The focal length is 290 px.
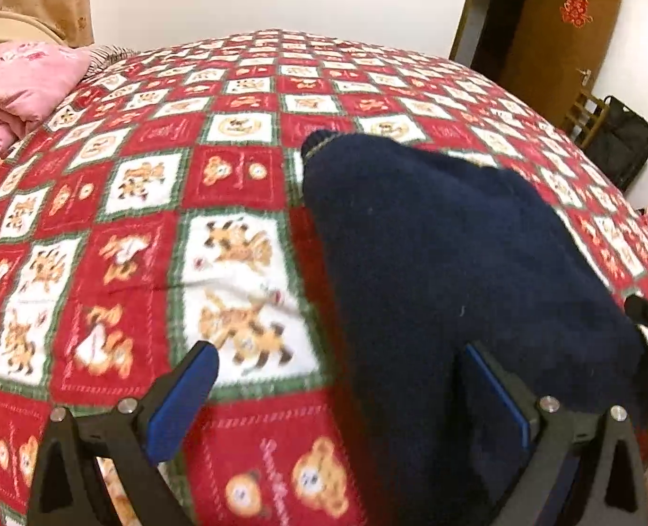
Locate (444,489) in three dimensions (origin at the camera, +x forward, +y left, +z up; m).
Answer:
(0.083, -0.048, -0.093)

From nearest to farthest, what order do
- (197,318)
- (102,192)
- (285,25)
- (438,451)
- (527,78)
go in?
(438,451), (197,318), (102,192), (285,25), (527,78)

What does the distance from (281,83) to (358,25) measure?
61.81 inches

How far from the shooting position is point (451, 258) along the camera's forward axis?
131 mm

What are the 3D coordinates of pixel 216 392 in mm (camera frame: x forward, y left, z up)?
(137, 58, -69)

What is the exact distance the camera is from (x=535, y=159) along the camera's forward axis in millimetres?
376

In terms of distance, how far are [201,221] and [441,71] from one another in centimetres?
90.9

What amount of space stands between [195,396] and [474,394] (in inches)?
3.99

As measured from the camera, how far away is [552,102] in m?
1.489

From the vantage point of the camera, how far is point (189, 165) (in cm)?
25.3

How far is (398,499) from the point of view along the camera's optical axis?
0.309 feet

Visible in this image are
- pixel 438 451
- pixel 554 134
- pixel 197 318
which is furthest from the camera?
pixel 554 134

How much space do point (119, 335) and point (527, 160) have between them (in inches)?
21.72

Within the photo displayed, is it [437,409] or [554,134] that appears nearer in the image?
[437,409]

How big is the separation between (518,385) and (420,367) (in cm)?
4.4

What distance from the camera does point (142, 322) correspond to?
0.153 metres

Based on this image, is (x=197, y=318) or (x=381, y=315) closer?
(x=381, y=315)

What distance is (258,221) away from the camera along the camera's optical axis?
22.6cm

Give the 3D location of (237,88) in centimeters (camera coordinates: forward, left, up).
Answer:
(41.5, 15.1, 29.7)

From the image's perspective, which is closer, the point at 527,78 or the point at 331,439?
the point at 331,439

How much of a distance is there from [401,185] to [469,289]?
71 millimetres

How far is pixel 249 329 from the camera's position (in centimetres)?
16.6

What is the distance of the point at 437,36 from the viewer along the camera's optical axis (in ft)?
5.049
